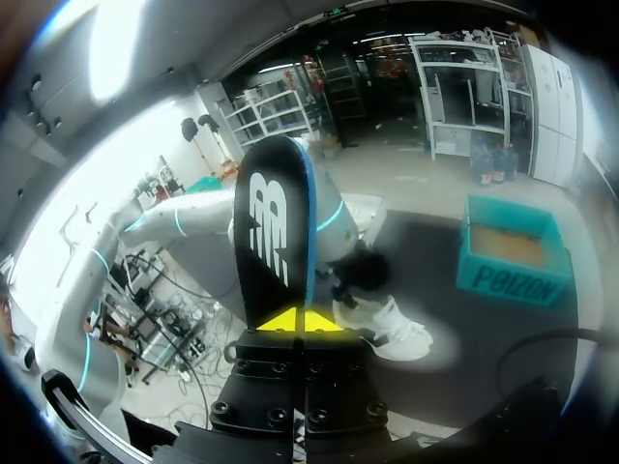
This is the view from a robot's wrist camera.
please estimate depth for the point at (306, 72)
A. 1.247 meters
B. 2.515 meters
B
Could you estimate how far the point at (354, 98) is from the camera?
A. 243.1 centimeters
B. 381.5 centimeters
B
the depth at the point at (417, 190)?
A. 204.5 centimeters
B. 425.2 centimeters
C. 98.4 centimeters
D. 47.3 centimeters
A
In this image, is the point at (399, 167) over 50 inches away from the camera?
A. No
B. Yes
B
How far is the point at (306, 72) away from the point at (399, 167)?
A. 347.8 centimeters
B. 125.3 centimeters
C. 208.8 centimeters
C
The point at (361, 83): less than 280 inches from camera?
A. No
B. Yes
B
